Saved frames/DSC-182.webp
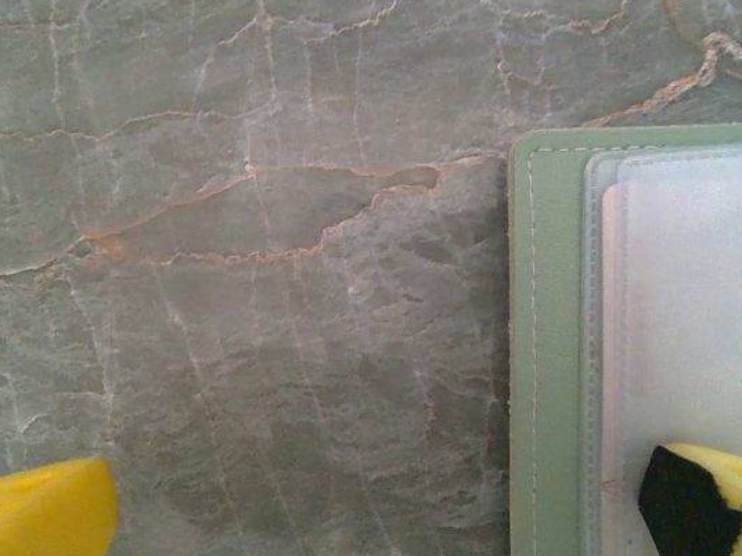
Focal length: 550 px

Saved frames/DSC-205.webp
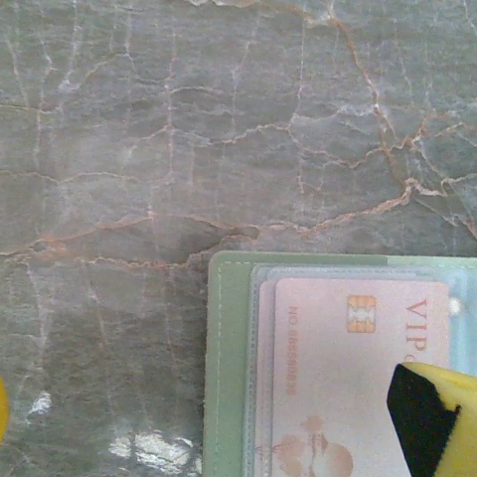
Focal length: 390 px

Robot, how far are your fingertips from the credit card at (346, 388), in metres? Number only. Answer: 0.056
